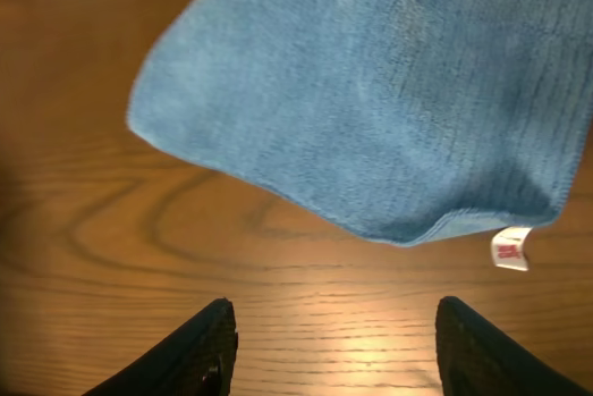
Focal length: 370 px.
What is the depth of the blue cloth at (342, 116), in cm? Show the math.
Actual size ≈ 31.1 cm
Endpoints: (128, 116), (592, 116)
Size in pixels = 592 - 128 = 464 px
Depth = focal length × actual size / size in pixels = 370 × 31.1 / 464 = 24.8 cm
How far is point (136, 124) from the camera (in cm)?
28.4
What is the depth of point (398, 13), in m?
0.227
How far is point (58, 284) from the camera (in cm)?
33.3
